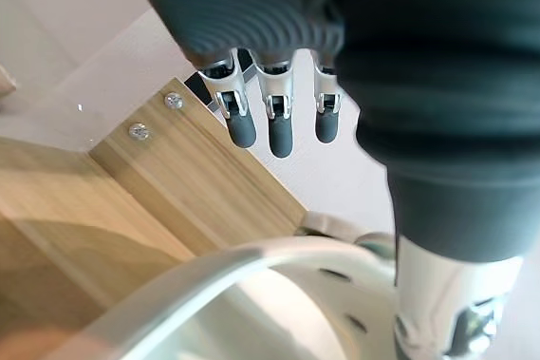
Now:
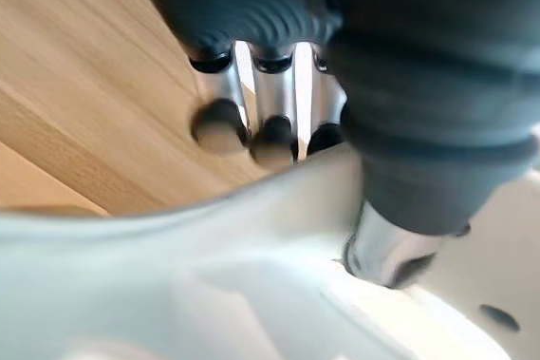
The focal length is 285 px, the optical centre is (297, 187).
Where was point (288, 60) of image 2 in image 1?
on the gripper
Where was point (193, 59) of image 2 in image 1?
on the gripper
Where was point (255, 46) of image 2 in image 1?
on the gripper
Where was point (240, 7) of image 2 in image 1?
on the gripper
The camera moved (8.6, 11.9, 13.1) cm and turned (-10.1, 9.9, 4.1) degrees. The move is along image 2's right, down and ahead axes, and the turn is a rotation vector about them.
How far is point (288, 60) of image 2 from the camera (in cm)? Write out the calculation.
In image 1: it moves with the camera, so can't triangulate
Depth by eye ≈ 10.1 cm
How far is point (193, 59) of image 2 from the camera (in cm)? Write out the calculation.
In image 1: it moves with the camera, so can't triangulate
Depth by eye ≈ 9.3 cm
